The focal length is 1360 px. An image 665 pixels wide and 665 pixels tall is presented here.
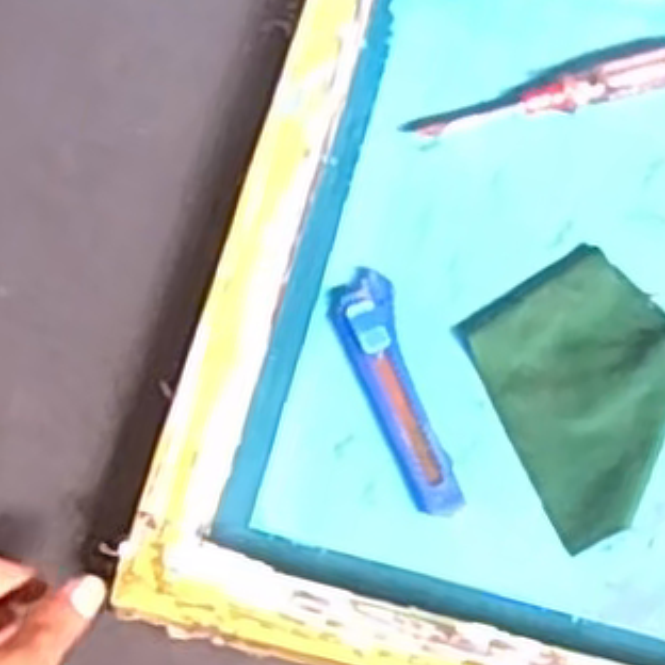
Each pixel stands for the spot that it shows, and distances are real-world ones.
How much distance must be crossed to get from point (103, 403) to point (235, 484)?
0.082m

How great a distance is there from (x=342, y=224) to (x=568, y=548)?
0.682 ft

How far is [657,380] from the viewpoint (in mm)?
679

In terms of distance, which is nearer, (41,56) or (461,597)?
(461,597)

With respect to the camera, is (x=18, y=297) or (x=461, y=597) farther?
(x=18, y=297)

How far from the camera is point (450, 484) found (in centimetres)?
66.6

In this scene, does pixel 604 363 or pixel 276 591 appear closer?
pixel 276 591

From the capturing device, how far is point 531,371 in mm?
689

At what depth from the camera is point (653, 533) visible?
2.167 feet

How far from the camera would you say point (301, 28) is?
73.3 cm

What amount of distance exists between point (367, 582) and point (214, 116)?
10.42 inches

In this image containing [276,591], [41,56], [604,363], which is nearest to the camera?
[276,591]

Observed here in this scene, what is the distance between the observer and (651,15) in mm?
759

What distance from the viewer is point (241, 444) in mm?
675

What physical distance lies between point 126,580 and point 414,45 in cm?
33.6

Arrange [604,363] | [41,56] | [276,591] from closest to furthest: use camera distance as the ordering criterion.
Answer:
[276,591] < [604,363] < [41,56]

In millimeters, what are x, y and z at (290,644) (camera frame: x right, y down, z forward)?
(-19, 142, 615)

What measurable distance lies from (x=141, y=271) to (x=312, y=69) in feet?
0.453

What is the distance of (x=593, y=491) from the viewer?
0.664 meters

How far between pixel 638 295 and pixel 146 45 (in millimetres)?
300

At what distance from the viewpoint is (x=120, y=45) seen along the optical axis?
0.763m

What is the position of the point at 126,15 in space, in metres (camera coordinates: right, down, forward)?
(-0.113, -0.174, 0.770)

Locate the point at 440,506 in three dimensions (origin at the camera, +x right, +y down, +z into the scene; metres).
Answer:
(0.053, 0.085, 0.664)
